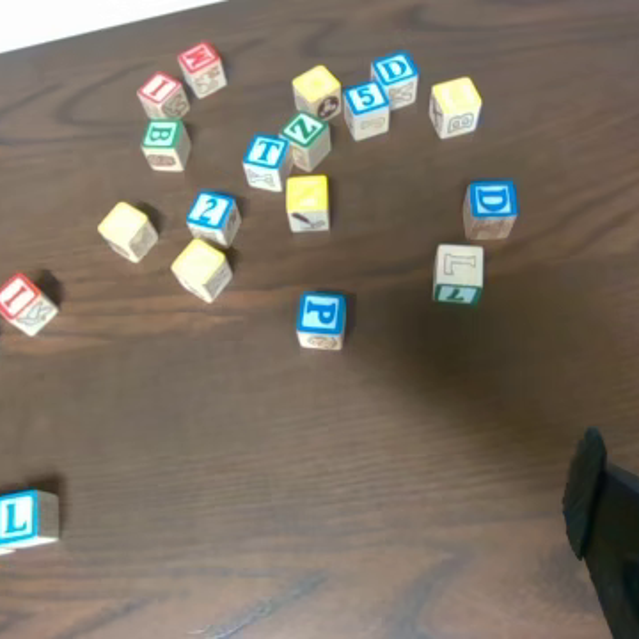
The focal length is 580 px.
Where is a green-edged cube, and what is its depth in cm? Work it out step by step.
Pixel: (167, 144)
Edges: (166, 119), (166, 169)
Size in pixels = 169 - 119 = 50 px
Actual size ≈ 4.0 cm
Depth = focal length * actual size / size in pixels = 580 * 4.0 / 50 = 46.4 cm
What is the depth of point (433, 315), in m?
0.41
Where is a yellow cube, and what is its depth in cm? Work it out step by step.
Pixel: (455, 98)
Edges: (449, 83), (462, 134)
Size in pixels = sqrt((462 - 449)^2 + (134 - 83)^2) = 53 px
Actual size ≈ 4.1 cm
Depth = focal length * actual size / size in pixels = 580 * 4.1 / 53 = 44.9 cm
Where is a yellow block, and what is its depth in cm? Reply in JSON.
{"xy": [316, 82], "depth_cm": 47.0}
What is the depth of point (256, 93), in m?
0.52
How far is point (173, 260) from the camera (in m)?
0.46
